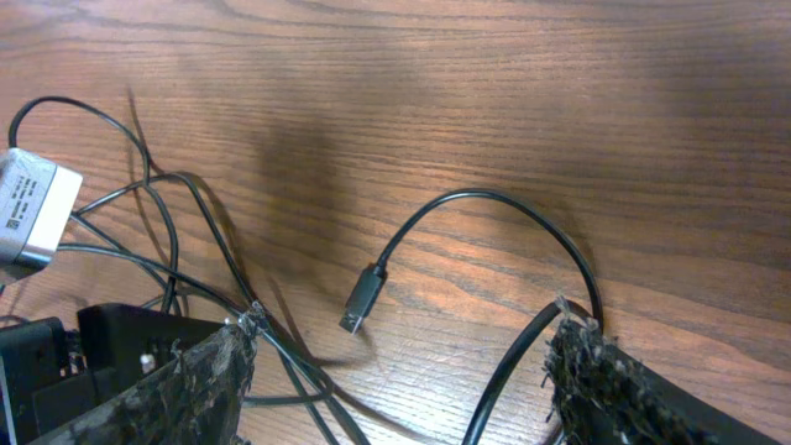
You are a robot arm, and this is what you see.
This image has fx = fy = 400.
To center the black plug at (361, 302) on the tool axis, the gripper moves 0.8 inches left and 3.0 inches down.
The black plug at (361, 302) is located 6.0 inches from the end effector's fingertips.
